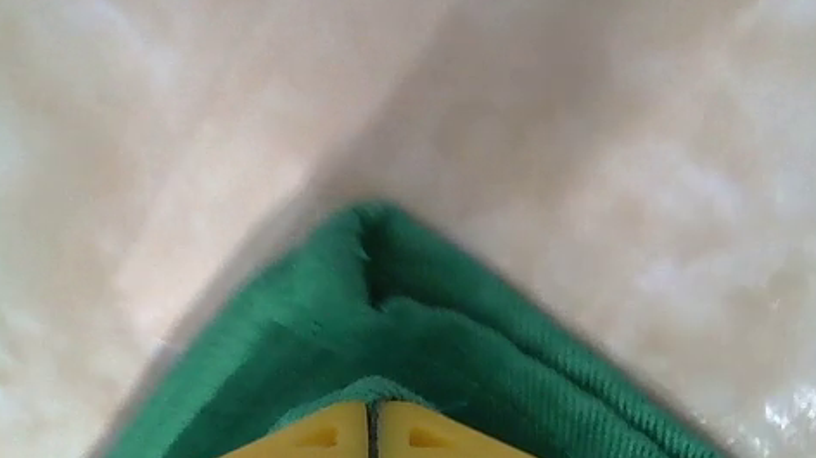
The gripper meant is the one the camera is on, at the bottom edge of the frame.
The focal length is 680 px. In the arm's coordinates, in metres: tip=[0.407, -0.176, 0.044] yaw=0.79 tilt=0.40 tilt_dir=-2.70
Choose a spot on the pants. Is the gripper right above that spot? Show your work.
Pants: at (389, 298)
Spot straight below the gripper: (431, 342)
Gap right in the picture ≈ -0.008 m
Gap up in the picture ≈ 0.006 m
Picture right, in the arm's axes = (cos(yaw), sin(yaw)) = (cos(0.79), sin(0.79)) = (0.704, 0.710)
Picture up, in the arm's axes = (-sin(yaw), cos(yaw)) = (-0.710, 0.704)
Move = gap right × picture right + gap up × picture up = -0.008 × (0.704, 0.710) + 0.006 × (-0.710, 0.704) = (-0.010, -0.001) m
New position = tip + move = (0.407, -0.176) + (-0.010, -0.001) = (0.397, -0.177) m
Length of the move = √((-0.010)² + (-0.001)²) = 0.010 m
Lined up (within 0.02 m)? 0.010 < 0.02, so yes
